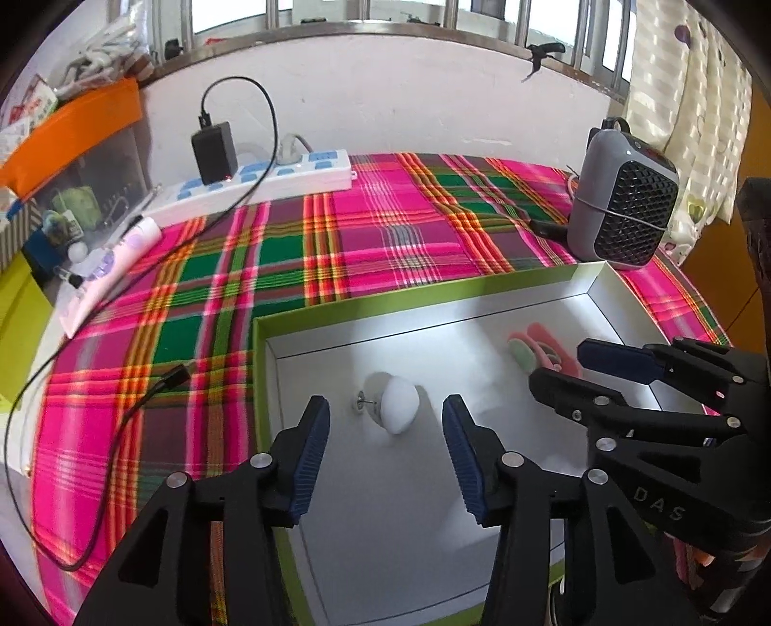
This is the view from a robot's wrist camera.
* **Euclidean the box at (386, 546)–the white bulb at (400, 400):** 6.6 centimetres
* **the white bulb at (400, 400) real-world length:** 2.4 centimetres
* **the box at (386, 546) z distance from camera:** 10.1 centimetres
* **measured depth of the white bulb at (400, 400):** 12.3 centimetres
